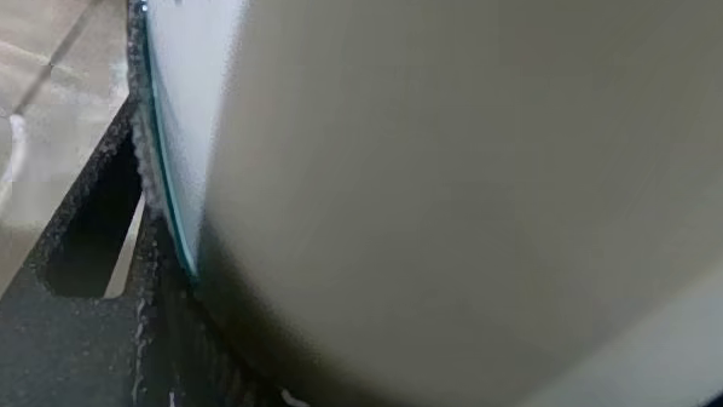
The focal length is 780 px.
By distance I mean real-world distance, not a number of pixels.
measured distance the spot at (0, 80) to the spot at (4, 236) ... 8.5cm
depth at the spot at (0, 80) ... 36.8cm
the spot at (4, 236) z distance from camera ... 33.7cm
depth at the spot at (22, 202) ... 34.4cm
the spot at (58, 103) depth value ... 36.7cm
